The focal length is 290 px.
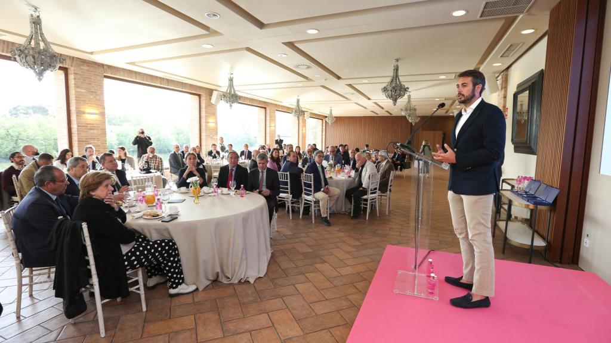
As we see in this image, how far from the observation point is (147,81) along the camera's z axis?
333 inches

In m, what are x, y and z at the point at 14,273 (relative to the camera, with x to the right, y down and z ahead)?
(-3.08, 1.08, 3.11)

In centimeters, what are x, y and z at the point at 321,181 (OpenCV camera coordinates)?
(30, 18, 533)

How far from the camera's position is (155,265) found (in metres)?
2.79

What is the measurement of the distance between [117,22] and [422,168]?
4.88m

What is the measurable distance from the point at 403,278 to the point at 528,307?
0.90 m

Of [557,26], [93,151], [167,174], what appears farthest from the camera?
[167,174]

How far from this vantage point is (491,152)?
73.2 inches

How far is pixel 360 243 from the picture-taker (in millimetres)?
4129

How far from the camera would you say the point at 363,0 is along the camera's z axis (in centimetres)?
355

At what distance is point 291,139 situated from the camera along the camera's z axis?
17266 mm

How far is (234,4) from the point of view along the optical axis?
3.78m

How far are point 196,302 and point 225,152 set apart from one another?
8189mm

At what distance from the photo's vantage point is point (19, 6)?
156 inches

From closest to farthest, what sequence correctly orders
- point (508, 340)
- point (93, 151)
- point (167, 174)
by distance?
point (508, 340), point (93, 151), point (167, 174)

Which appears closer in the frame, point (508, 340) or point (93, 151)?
point (508, 340)

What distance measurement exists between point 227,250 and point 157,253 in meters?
0.61

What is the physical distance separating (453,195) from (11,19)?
6.51m

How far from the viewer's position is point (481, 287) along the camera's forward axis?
207 centimetres

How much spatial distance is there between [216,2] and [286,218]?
3527 mm

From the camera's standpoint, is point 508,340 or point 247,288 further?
point 247,288

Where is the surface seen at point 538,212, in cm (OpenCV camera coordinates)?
(315, 56, 397)

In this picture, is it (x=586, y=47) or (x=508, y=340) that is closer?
(x=508, y=340)
